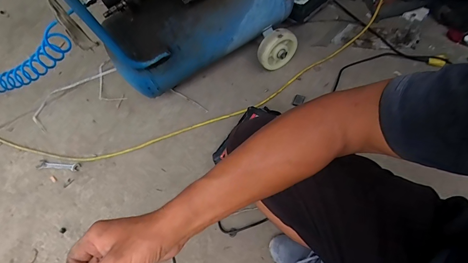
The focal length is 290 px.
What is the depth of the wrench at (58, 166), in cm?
90.1
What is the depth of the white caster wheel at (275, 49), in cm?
88.4
